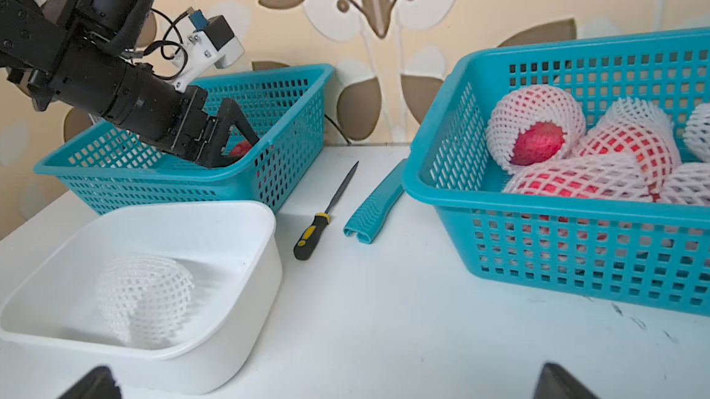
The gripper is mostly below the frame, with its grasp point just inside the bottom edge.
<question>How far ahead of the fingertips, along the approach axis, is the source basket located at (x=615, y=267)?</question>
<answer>About 15.3 centimetres.</answer>
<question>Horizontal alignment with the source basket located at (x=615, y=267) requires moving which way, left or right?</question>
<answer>Right.</answer>
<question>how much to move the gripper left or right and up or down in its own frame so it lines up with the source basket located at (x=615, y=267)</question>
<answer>19.3 centimetres to the right; 9.6 centimetres down.</answer>
